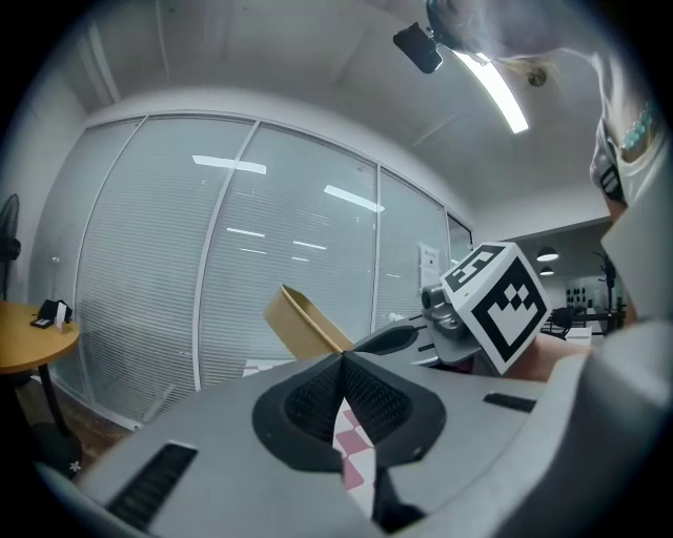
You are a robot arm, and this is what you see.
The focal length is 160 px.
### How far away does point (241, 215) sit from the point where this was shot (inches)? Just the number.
31.3

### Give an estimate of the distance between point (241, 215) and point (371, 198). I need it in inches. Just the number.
37.6

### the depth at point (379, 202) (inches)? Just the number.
48.2

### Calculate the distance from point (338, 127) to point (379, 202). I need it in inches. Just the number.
32.4

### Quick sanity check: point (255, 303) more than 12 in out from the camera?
yes

